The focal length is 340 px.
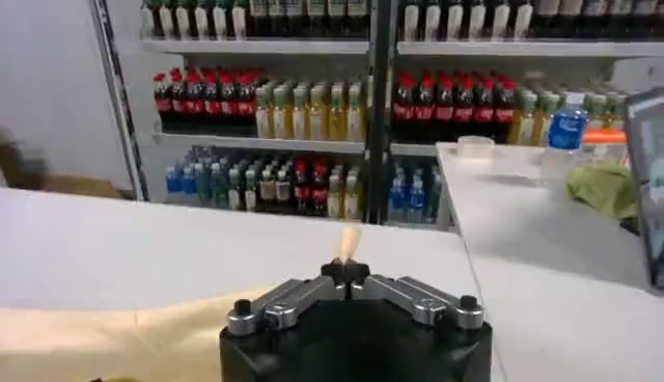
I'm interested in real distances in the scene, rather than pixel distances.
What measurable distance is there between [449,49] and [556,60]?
56.5cm

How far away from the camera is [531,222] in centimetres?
62.3

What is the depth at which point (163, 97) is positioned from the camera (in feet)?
4.533

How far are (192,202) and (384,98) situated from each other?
3.102 ft

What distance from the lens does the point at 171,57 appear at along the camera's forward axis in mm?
1600

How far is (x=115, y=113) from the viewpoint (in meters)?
2.076

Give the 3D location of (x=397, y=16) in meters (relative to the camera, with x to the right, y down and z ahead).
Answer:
(0.210, -0.615, 1.158)

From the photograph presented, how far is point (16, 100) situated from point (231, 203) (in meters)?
1.814

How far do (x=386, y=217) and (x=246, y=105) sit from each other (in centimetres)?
71.0

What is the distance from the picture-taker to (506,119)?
4.020 feet

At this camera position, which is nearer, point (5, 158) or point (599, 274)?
point (599, 274)

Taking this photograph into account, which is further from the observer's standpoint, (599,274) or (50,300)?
(599,274)

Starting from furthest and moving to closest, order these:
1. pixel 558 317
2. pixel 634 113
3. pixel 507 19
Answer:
pixel 507 19 > pixel 634 113 > pixel 558 317

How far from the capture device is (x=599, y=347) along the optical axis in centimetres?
36.5

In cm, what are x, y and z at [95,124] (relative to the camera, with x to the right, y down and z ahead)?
(-150.3, -46.1, 212.9)

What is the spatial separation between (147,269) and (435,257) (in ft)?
1.361

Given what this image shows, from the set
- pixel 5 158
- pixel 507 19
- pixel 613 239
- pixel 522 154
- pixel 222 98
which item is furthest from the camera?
pixel 5 158

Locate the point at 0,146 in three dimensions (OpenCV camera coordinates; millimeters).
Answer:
(-2241, -340, 2276)

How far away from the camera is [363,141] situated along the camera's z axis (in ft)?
4.343

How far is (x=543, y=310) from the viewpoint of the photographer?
1.356 ft

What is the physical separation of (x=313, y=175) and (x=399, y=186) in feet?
1.142

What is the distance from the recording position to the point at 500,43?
1136mm
